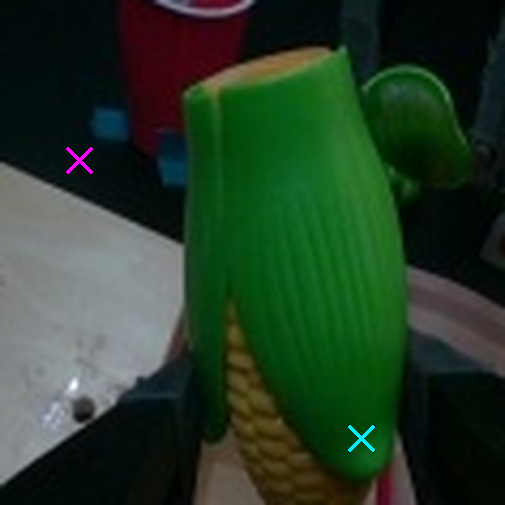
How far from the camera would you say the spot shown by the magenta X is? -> Approximately 44.1 centimeters
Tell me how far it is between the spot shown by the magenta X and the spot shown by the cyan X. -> Approximately 36.7 centimeters
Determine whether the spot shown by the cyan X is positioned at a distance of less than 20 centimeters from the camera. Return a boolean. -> True
